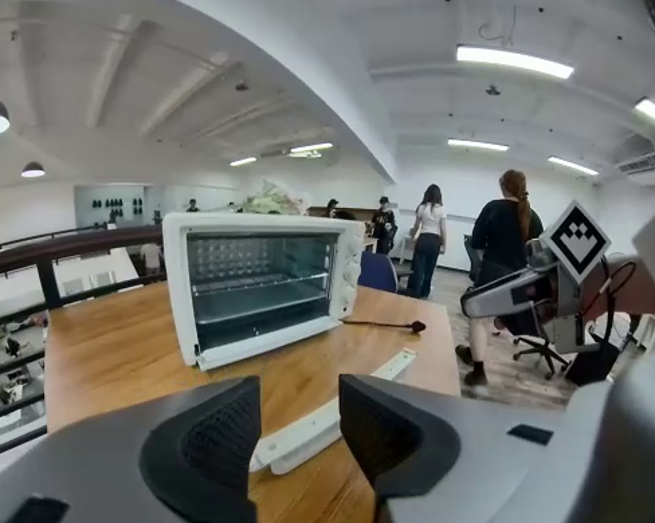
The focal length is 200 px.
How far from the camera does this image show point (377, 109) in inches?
121.60

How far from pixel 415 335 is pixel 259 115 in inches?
200.63

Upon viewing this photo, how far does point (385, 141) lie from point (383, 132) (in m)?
0.26

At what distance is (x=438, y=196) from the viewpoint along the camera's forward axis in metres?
2.77

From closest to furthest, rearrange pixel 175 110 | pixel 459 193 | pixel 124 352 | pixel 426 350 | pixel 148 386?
pixel 148 386 < pixel 124 352 < pixel 426 350 < pixel 175 110 < pixel 459 193

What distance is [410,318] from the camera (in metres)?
0.62

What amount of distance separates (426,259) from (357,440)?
3.26m

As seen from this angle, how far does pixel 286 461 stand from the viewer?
15.8 centimetres

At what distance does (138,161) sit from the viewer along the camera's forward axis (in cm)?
367.2

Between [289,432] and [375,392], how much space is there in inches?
6.62

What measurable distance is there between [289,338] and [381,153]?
13.082 ft

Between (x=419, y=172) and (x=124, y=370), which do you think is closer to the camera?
(x=124, y=370)

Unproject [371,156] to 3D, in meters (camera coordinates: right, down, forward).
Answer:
(0.742, -1.742, 3.194)

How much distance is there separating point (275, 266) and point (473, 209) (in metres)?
5.83

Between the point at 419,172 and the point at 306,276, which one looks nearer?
the point at 306,276

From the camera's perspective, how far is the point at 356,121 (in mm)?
2360

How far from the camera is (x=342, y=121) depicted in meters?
2.04

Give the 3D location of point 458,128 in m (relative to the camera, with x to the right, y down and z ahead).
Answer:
(2.961, -2.988, 3.805)

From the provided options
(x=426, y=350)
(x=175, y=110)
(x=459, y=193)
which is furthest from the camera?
(x=459, y=193)

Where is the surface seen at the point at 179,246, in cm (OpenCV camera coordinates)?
(-20.2, -2.5, 23.5)

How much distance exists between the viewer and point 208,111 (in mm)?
3427

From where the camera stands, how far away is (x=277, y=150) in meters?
5.22

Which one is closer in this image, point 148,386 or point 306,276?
point 148,386
